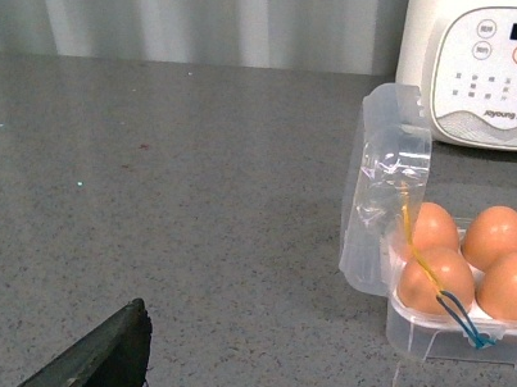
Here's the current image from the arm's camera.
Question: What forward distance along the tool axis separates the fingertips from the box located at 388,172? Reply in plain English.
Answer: In the gripper's forward direction, the gap from the tips to the box located at 388,172 measures 135 millimeters.

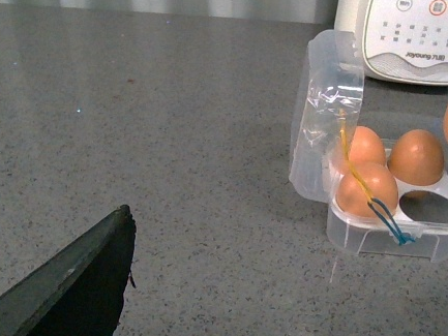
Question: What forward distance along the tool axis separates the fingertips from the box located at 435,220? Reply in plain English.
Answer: In the gripper's forward direction, the gap from the tips to the box located at 435,220 measures 144 millimeters.

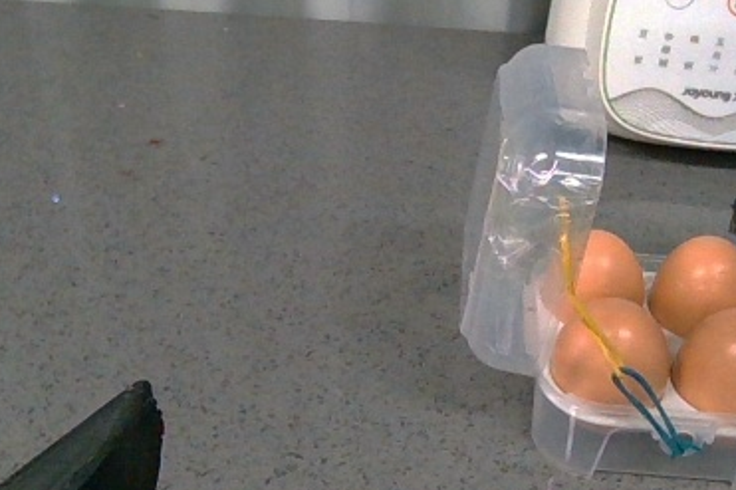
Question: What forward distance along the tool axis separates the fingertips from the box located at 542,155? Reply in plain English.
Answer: In the gripper's forward direction, the gap from the tips to the box located at 542,155 measures 140 millimeters.

